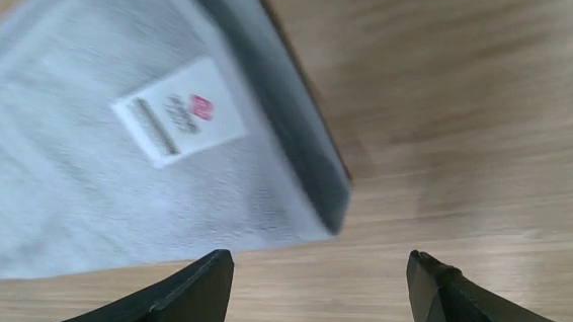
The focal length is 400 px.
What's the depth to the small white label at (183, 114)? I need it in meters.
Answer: 0.167 m.
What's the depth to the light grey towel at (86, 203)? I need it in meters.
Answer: 0.230 m.
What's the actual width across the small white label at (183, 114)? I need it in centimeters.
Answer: 3.2 cm.
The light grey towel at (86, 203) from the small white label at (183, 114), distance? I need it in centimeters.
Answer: 10.8 cm.
